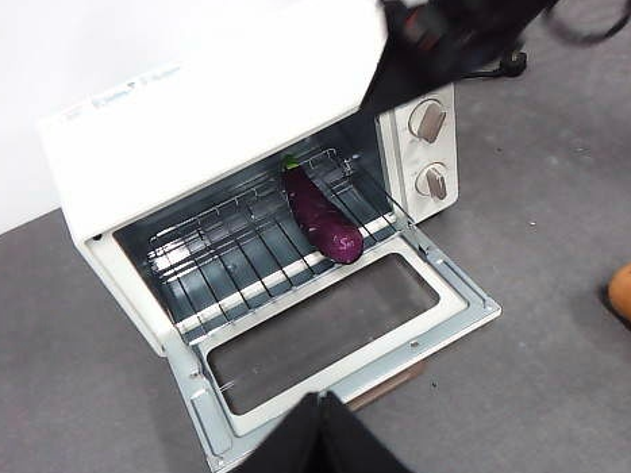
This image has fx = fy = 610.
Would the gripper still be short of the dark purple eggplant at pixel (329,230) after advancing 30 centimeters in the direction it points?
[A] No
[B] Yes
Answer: B
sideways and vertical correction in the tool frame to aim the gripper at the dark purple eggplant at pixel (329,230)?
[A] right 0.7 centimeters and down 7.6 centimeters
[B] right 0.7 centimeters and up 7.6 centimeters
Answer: A
